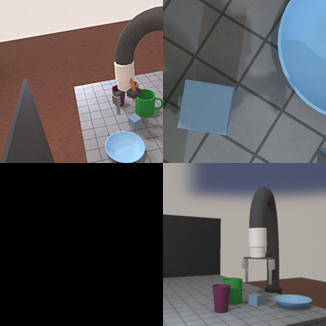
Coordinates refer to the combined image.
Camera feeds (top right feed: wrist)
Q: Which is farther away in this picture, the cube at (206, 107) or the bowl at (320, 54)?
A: Farther: the bowl
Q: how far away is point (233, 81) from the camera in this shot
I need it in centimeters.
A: 18.8 centimeters, roughly.
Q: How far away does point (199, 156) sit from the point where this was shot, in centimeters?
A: It's roughly 18.6 centimeters from the lens.
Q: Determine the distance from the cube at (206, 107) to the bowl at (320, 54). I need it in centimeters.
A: Close to 13.4 centimeters.
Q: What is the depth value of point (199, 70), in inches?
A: It's roughly 7.4 inches from the lens.
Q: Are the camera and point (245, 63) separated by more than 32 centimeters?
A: No
